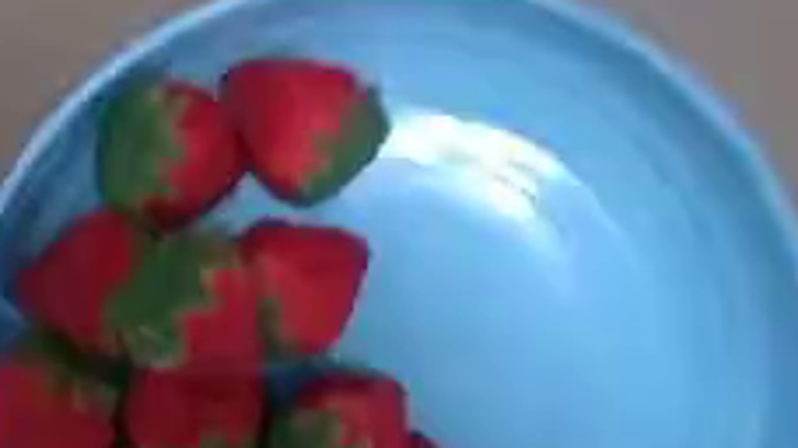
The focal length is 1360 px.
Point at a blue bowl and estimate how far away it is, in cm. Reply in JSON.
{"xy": [593, 288], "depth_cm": 32.0}
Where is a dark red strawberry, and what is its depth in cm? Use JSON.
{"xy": [313, 124], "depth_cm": 28.4}
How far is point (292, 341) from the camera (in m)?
0.291
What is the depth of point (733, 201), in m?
0.300
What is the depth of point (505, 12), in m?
0.290
